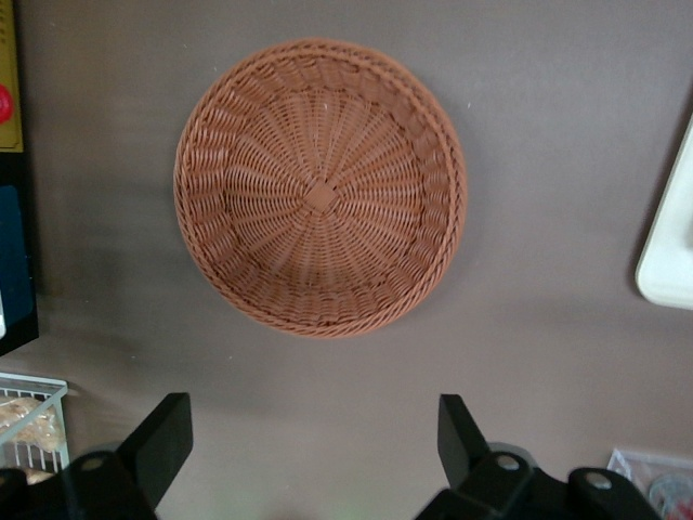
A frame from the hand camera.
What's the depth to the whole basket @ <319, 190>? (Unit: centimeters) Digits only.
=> 45.1
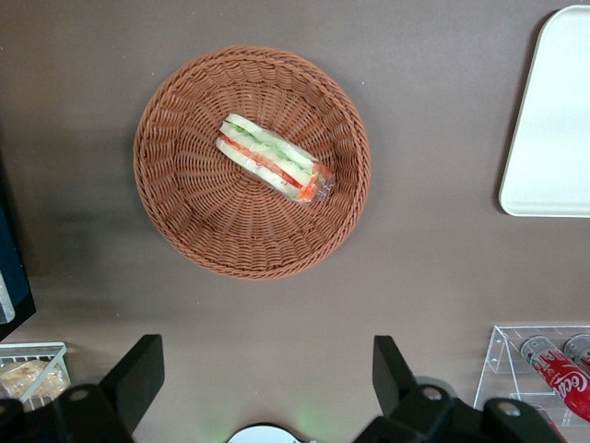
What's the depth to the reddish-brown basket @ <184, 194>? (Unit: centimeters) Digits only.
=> 49.6
